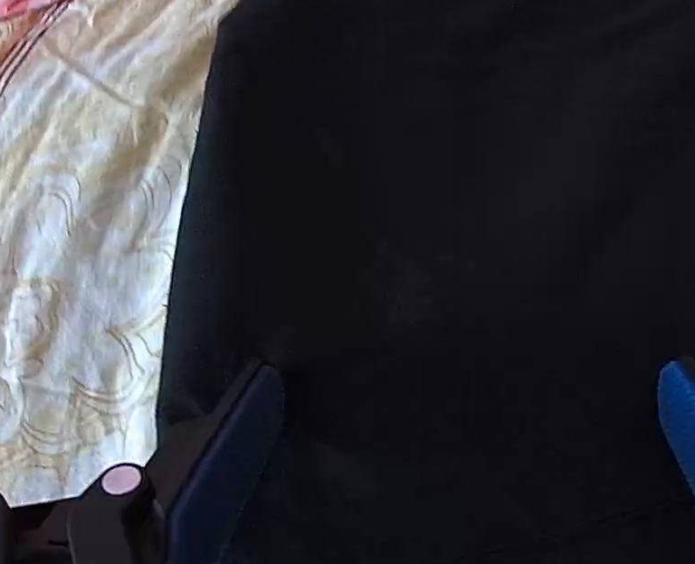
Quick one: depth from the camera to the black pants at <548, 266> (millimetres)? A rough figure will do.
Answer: 131
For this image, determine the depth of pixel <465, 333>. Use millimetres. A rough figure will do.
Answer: 126
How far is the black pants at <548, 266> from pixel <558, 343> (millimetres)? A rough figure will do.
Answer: 20
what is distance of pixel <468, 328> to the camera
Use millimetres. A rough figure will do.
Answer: 126
